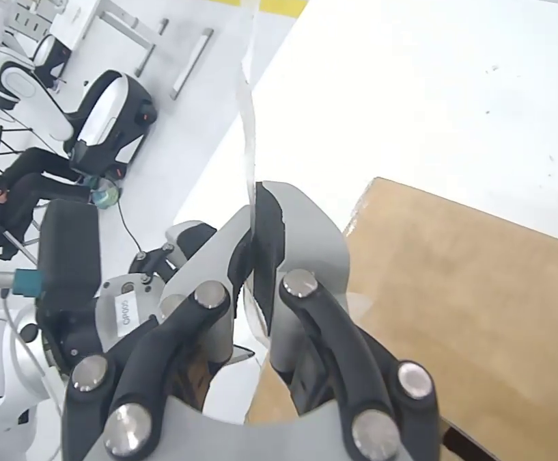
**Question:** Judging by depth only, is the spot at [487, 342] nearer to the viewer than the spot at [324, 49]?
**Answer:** yes

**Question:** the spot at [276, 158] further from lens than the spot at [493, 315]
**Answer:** yes

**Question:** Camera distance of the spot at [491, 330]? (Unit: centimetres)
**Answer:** 18.9 centimetres

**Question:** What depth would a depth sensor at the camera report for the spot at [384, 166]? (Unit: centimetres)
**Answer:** 42.7 centimetres

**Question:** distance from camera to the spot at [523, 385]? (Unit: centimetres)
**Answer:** 17.5 centimetres

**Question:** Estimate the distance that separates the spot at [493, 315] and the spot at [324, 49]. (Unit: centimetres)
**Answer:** 48.5 centimetres

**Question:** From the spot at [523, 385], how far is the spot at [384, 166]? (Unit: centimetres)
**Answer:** 29.9 centimetres

